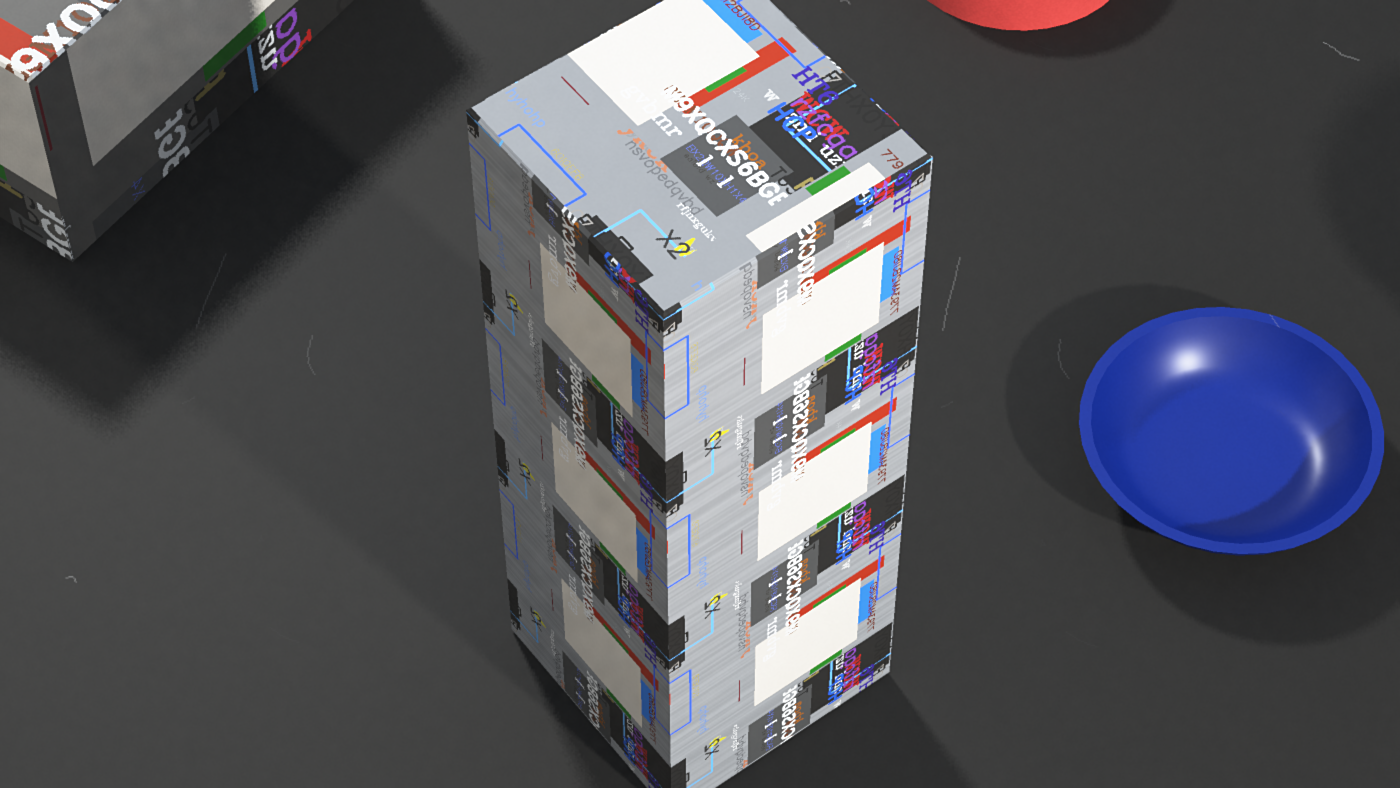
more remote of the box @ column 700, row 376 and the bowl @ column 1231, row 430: the bowl
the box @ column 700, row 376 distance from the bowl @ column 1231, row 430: 23.8 cm
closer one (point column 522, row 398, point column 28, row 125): point column 522, row 398
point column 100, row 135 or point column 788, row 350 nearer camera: point column 788, row 350
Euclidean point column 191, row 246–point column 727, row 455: 25.7 cm
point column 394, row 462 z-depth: 85.6 cm
